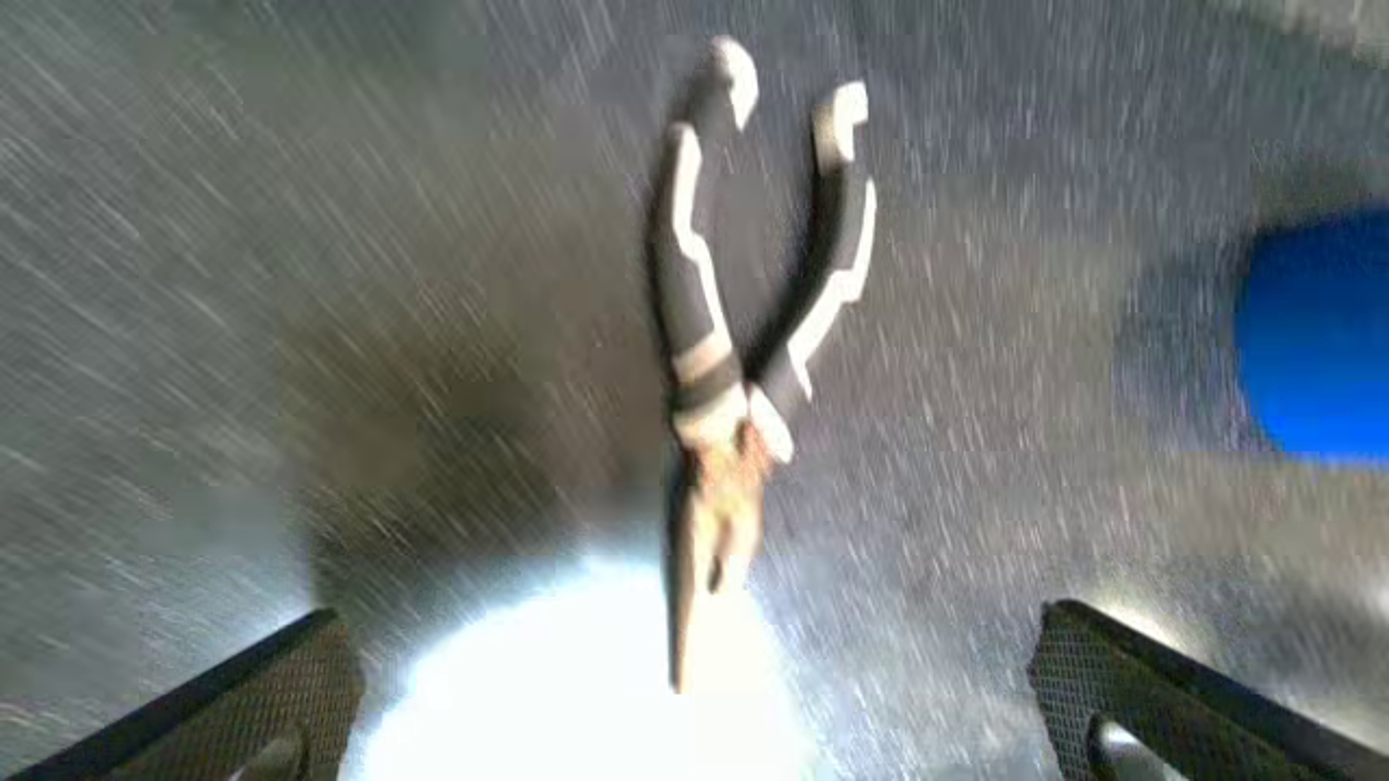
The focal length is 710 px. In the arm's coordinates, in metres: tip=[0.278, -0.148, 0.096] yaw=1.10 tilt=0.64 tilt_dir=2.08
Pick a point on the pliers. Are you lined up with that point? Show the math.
Pliers: pixel (728, 413)
Spot straight below the gripper: (572, 549)
Offset right in the picture ≈ 0.035 m
Offset up in the picture ≈ 0.035 m
Picture right, in the arm's axes = (cos(yaw), sin(yaw)) = (cos(1.10), sin(1.10)) = (0.454, 0.891)
Picture up, in the arm's axes = (-sin(yaw), cos(yaw)) = (-0.891, 0.454)
Move = offset right · picture right + offset up · picture up = 0.035 · (0.454, 0.891) + 0.035 · (-0.891, 0.454) = (-0.015, 0.047) m
Goal = tip + move = (0.278, -0.148) + (-0.015, 0.047) = (0.263, -0.101) m
Length of the move = √((-0.015)² + 0.047²) = 0.049 m
Lined up (within 0.02 m)? 0.049 ≥ 0.02, so no
